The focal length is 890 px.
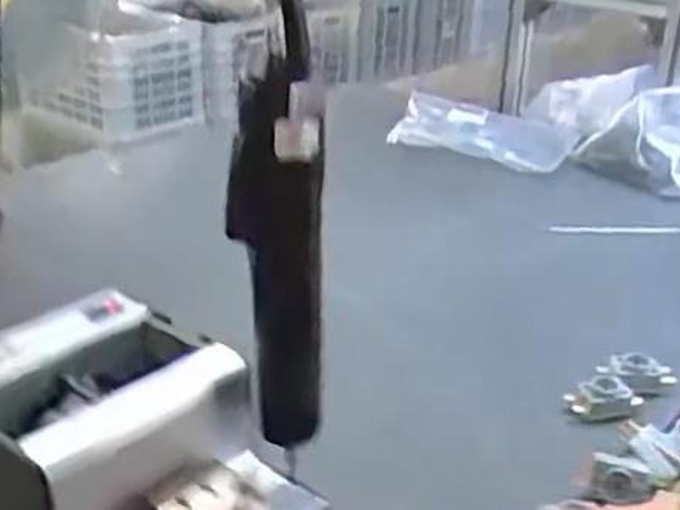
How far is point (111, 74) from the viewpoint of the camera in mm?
2059

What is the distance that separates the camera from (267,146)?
38.8cm

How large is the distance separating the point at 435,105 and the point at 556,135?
18.4 centimetres

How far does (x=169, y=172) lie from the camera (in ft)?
3.38

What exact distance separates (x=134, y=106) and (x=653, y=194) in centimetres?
143.4

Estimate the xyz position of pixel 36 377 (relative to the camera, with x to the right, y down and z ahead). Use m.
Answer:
(-0.157, 0.063, 0.468)

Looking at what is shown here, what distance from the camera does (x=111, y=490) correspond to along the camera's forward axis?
1.398ft

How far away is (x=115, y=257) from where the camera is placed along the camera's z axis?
3.419ft

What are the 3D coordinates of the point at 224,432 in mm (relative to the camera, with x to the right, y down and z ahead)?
(-63, 98, 492)

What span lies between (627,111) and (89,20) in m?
1.20

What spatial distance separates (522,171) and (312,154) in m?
0.75

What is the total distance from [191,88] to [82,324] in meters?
1.81

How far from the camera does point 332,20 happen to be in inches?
87.93

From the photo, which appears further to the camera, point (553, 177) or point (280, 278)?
point (553, 177)

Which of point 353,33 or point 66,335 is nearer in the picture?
point 66,335

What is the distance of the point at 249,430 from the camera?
496 mm

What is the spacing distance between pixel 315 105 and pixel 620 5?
989 millimetres

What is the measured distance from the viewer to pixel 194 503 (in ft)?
1.43

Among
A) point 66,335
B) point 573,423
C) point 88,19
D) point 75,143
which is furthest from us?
point 75,143

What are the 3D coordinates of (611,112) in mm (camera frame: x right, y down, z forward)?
(375, -196, 1206)

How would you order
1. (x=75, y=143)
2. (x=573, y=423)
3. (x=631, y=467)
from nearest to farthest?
(x=631, y=467)
(x=573, y=423)
(x=75, y=143)

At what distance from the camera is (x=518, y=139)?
1146 millimetres
